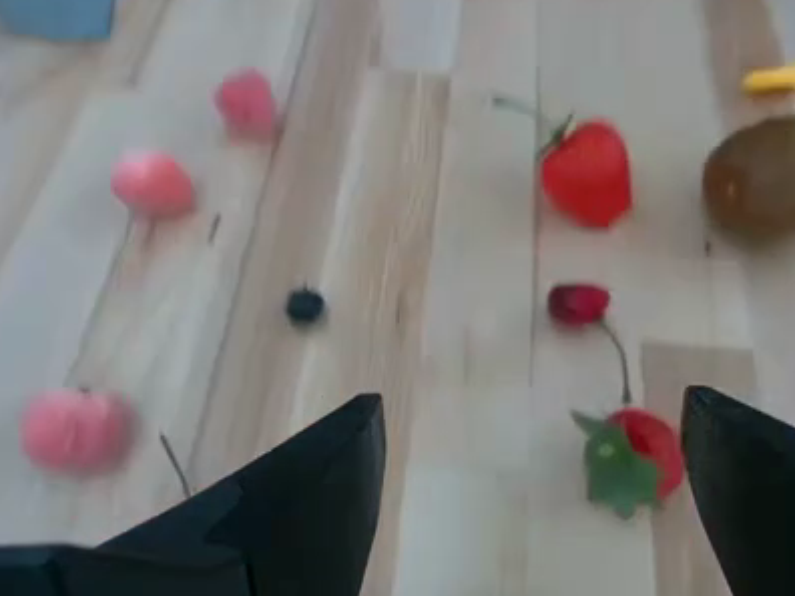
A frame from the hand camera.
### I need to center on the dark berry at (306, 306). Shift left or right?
Left

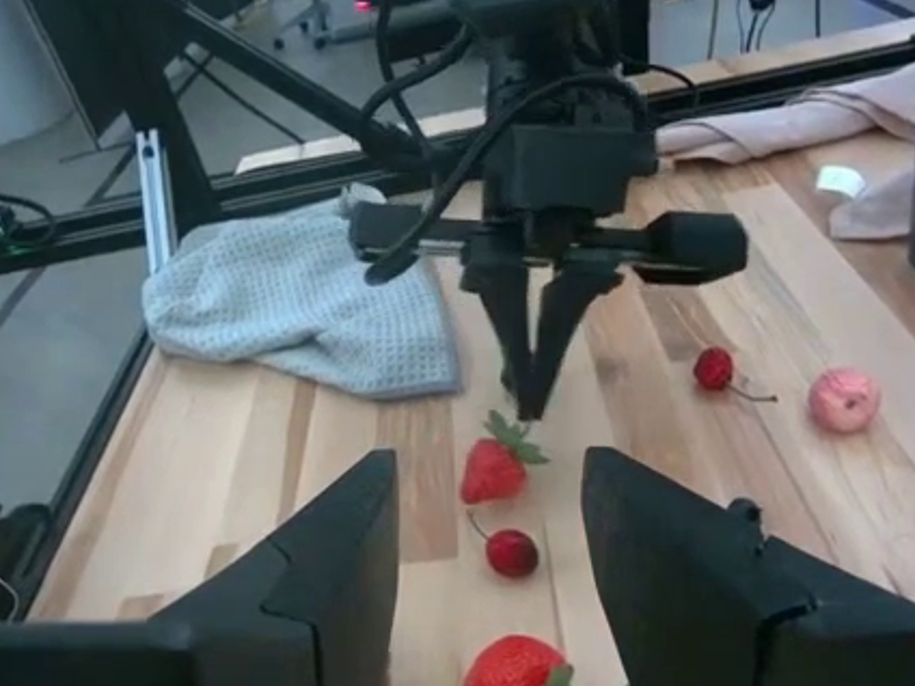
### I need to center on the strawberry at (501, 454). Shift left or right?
Right

